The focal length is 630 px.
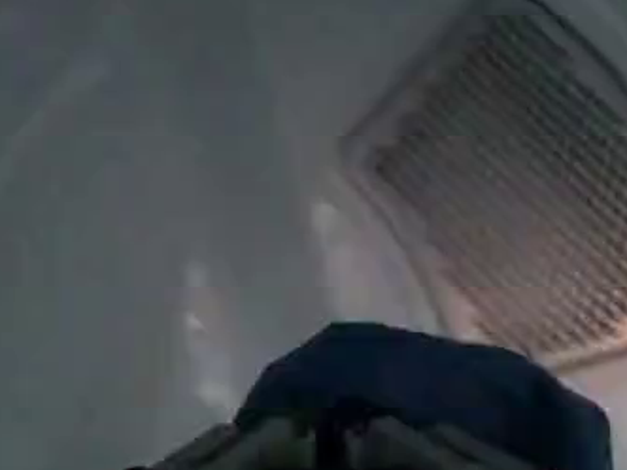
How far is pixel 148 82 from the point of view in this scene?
234mm

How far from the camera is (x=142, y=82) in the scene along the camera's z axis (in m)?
0.234

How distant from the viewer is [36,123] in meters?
0.237

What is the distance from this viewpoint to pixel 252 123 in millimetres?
240

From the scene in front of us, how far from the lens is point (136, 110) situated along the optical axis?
23.6 cm

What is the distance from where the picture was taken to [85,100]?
23.5 cm

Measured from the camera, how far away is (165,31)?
0.230 m

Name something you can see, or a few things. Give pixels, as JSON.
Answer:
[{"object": "perforated vent panel", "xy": [541, 185]}, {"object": "pale steel drum", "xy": [61, 242]}]

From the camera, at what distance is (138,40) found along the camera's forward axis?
23.0 centimetres
